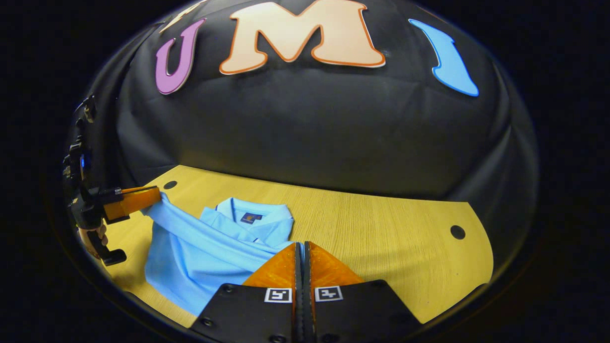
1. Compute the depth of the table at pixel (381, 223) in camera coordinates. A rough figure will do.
297 mm
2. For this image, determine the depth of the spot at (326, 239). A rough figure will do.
267 mm
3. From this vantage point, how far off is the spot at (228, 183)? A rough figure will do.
440 mm
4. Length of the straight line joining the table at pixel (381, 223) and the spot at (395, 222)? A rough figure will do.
36 mm
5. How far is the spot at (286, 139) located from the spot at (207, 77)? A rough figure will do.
290 mm
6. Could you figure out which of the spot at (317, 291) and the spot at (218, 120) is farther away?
the spot at (218, 120)
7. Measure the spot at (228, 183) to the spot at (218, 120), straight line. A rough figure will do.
212 mm
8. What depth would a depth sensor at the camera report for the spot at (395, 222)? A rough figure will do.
296 mm
